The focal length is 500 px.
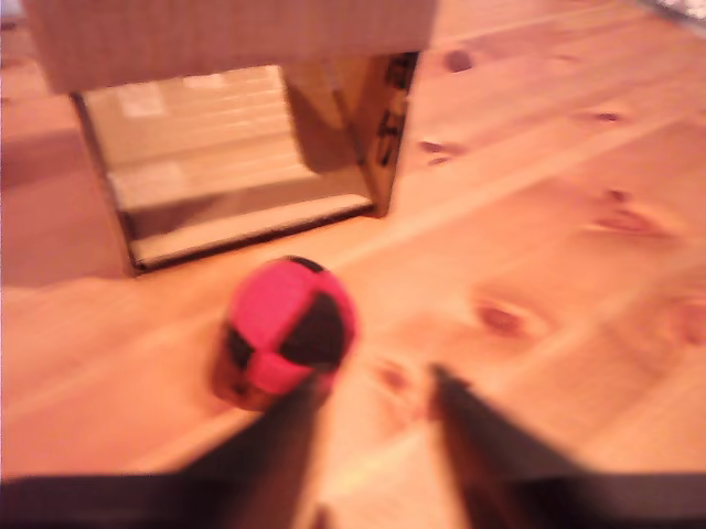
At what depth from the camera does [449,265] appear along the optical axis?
0.941 feet

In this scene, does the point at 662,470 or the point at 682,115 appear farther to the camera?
the point at 682,115

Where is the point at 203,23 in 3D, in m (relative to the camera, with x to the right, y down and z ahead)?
(-0.051, -0.082, 0.168)

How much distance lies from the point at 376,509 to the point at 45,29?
0.199 metres

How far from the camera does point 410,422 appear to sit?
0.719ft

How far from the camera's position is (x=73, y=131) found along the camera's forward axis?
35.6 centimetres

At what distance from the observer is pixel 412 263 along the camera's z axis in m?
0.286

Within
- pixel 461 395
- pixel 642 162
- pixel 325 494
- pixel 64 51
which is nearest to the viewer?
pixel 461 395

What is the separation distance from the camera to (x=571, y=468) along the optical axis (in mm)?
77

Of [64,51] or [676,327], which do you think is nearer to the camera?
[64,51]

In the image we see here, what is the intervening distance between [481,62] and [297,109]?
25.2cm

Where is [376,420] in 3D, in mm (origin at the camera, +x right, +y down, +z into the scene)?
(9, 67, 219)

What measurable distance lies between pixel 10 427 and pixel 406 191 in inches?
9.72

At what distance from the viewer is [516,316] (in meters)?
0.263

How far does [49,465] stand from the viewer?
0.199 meters

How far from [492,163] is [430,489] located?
0.240 metres

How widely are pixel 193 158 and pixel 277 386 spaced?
0.149 m

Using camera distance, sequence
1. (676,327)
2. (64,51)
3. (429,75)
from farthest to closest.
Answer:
1. (429,75)
2. (676,327)
3. (64,51)

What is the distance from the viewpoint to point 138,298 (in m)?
0.258

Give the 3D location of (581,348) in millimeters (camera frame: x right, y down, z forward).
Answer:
(113, 40, 251)

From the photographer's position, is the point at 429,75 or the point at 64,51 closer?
the point at 64,51

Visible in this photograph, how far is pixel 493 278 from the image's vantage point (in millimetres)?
282

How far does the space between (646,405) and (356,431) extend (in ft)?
0.444
